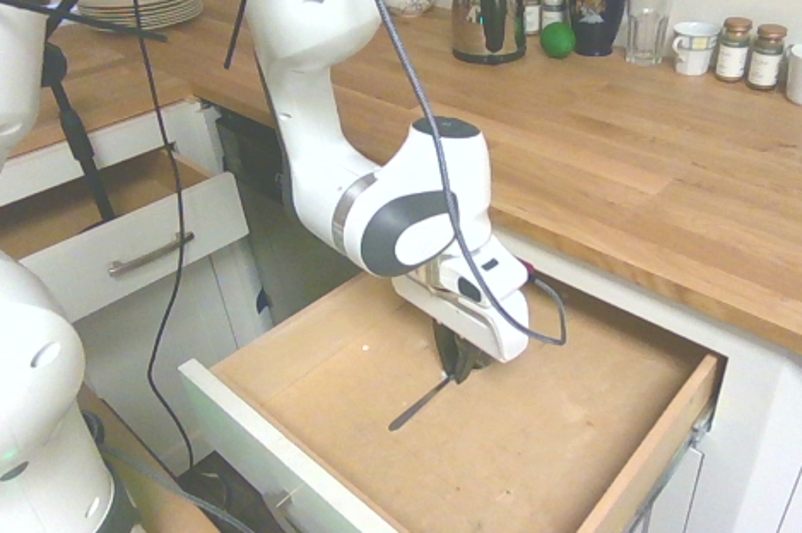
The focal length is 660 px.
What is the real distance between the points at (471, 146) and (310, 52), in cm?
20.3
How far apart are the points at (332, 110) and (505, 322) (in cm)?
27.8
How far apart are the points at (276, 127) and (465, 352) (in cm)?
35.0
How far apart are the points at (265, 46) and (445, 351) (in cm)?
43.1
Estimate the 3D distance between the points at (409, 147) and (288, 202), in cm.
13.8
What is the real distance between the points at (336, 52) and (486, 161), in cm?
22.2
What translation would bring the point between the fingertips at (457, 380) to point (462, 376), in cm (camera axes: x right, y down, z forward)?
0.7, -0.8, -1.4
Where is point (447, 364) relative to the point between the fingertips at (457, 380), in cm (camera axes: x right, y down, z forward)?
-1.2, -2.3, -1.7
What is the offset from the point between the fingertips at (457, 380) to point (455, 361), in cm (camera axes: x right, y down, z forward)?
-0.1, -3.2, -3.5
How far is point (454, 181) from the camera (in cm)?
64.6
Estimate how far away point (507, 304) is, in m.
0.700
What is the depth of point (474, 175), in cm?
66.1
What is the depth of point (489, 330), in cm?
71.5
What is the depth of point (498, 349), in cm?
71.5
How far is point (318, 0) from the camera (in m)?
0.463
